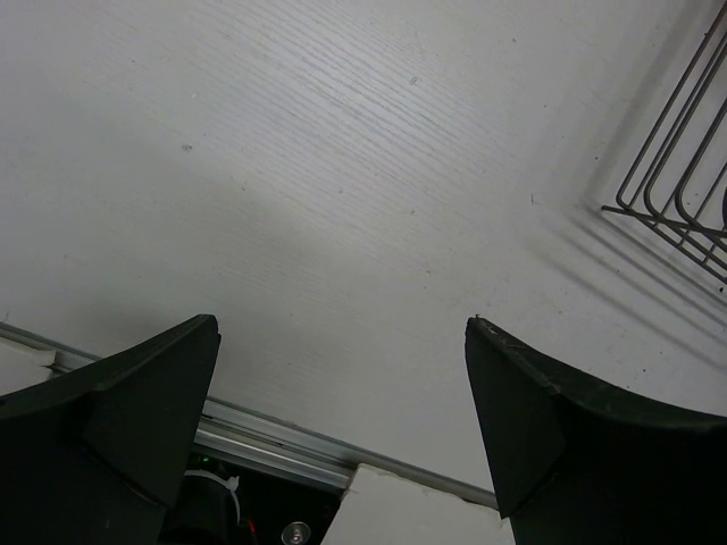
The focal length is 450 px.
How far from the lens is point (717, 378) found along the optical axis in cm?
39.5

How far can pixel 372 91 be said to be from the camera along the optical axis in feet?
0.88

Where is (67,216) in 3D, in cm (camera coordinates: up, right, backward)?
(3.3, -15.7, -24.2)

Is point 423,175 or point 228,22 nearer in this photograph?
point 228,22

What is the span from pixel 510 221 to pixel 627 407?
0.25 metres

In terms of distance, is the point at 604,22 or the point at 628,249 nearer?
the point at 604,22

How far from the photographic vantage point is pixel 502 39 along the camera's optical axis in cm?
28.3

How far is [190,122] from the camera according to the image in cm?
24.7

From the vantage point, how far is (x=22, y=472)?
2.54 inches

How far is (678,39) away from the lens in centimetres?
31.6

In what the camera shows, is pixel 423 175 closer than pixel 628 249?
Yes

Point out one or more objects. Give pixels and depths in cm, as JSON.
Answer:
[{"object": "white tabletop", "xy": [342, 170], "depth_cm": 27.3}]

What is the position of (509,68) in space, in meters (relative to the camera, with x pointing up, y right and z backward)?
(0.135, 0.100, -0.288)

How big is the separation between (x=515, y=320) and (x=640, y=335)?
12.2 centimetres

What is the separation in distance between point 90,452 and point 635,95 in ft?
1.24

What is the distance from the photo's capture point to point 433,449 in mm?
331

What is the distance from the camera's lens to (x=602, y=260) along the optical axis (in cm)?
33.7

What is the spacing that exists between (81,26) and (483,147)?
0.24 meters
